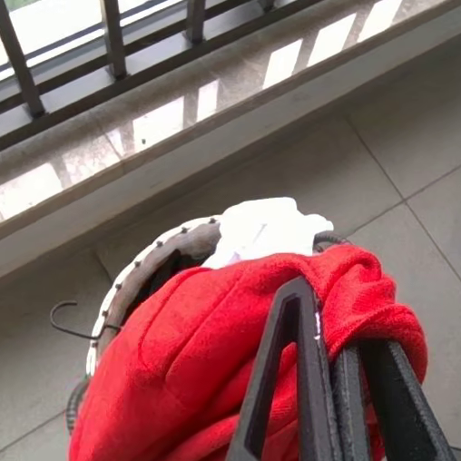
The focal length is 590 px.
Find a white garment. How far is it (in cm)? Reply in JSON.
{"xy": [266, 230], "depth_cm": 81.6}
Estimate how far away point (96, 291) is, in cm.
113.8
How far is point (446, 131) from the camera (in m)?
1.309
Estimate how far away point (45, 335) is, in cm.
110.5
